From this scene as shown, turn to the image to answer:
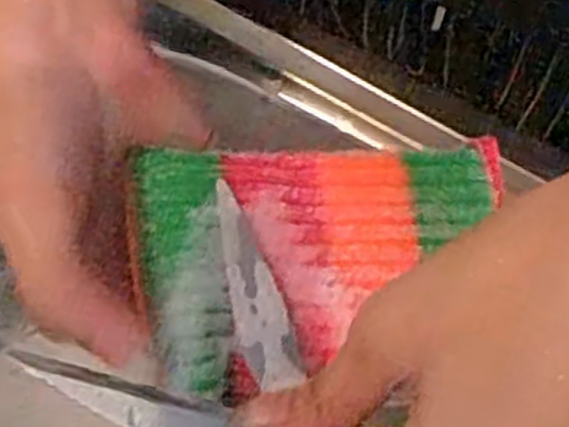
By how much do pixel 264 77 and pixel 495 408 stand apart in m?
0.242

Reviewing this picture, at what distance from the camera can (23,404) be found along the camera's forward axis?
468 millimetres

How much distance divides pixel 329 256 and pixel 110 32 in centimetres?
9.5

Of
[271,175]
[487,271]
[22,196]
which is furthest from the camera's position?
[271,175]

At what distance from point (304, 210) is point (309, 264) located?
0.056 feet

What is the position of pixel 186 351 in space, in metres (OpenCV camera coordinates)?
(-0.027, 0.038, 0.253)

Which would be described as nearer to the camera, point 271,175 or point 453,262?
point 453,262

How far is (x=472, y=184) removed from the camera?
0.918 ft

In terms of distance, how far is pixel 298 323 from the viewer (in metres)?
0.258

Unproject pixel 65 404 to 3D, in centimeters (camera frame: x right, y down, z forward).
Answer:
(-11.3, 9.9, 47.4)

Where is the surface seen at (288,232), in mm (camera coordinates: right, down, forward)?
(1, 6, 267)

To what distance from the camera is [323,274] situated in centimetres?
26.3

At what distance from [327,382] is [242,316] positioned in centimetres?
4.0

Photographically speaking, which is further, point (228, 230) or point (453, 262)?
point (228, 230)

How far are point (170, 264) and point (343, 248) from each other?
5.1 cm

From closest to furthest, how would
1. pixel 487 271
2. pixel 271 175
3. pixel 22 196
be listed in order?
pixel 487 271
pixel 22 196
pixel 271 175

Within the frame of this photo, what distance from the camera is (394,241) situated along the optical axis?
268 mm

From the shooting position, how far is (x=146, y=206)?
266 mm

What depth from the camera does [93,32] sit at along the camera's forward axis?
272 mm

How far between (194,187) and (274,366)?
5.8cm

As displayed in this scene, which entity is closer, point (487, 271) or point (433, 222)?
point (487, 271)

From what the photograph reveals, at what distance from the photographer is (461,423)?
0.188 meters

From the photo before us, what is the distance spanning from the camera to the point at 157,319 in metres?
0.258
